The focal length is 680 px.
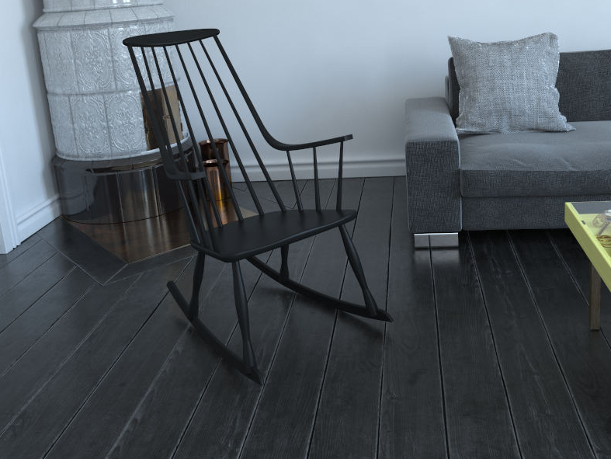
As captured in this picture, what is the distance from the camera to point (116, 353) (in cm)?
236

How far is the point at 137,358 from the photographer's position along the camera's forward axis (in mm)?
2318

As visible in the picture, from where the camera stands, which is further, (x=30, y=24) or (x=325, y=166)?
(x=325, y=166)

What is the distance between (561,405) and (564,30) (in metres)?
2.44

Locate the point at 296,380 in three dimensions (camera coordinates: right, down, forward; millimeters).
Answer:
(-26, 443, 2116)

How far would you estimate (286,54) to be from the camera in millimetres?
3870

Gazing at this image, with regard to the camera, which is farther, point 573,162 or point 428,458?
point 573,162

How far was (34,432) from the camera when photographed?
1999mm

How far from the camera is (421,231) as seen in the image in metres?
2.92

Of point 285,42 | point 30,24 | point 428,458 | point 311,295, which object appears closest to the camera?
point 428,458

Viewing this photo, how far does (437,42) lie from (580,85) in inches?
32.8

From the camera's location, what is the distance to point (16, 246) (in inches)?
135

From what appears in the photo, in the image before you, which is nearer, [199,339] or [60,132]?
[199,339]

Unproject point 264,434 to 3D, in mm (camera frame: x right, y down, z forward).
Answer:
(-106, 533, 1893)

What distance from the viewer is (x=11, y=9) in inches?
132

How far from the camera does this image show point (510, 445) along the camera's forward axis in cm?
176

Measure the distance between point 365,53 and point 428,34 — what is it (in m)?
0.38

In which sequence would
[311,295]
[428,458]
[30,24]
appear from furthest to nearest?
[30,24] → [311,295] → [428,458]

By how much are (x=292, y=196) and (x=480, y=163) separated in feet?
4.24

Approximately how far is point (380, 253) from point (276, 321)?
685 mm

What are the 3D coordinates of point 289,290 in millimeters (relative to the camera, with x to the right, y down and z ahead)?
(-61, 232, 2688)

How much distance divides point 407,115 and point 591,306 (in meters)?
1.43

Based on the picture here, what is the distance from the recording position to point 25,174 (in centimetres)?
352
